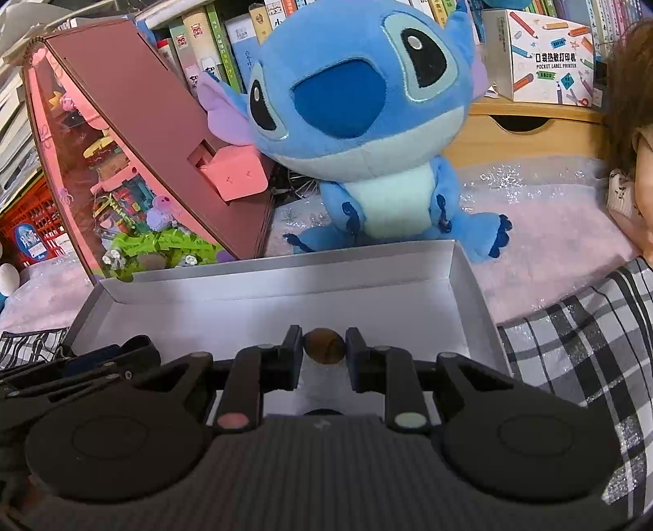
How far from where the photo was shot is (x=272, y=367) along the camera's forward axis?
0.090 m

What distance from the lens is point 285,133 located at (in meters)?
0.159

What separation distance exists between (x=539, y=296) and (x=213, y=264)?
0.729ft

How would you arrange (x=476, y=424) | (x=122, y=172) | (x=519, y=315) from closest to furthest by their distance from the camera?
(x=476, y=424)
(x=519, y=315)
(x=122, y=172)

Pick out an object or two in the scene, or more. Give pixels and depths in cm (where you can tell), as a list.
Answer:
- small brown nut-like ball [325,345]: 14.8 cm
- doll [633,163]

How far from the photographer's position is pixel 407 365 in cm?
8.3

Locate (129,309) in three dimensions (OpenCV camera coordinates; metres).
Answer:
(-0.172, 0.044, 0.229)

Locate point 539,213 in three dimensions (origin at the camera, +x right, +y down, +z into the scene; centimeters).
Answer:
(18.9, -4.1, 21.6)

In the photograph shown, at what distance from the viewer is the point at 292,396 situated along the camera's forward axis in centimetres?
15.1

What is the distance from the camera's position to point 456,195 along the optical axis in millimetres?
184

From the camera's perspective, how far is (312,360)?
0.158 m

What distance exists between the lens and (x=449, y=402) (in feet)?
0.226

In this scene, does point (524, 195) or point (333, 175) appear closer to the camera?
point (333, 175)

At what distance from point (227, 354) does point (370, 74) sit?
17.5 centimetres

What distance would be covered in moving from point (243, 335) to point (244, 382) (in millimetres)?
119

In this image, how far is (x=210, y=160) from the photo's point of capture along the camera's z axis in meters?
0.214

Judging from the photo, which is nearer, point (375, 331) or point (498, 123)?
point (375, 331)

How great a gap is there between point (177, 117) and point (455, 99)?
0.191 meters
